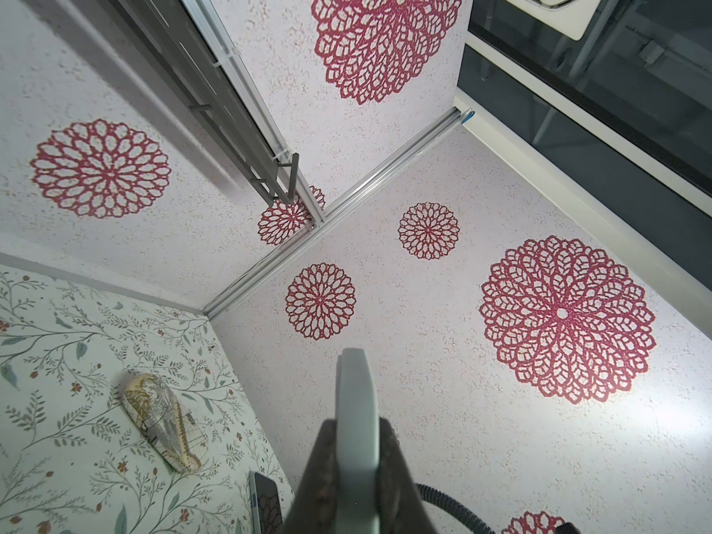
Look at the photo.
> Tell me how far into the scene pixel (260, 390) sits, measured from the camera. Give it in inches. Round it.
32 in
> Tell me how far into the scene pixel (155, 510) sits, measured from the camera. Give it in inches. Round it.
15 in
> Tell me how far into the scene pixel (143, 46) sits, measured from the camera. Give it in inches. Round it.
12 in
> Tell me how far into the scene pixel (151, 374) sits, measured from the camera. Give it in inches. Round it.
18 in
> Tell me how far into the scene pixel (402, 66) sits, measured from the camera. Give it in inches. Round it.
26 in
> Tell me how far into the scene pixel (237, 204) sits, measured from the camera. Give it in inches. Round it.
27 in
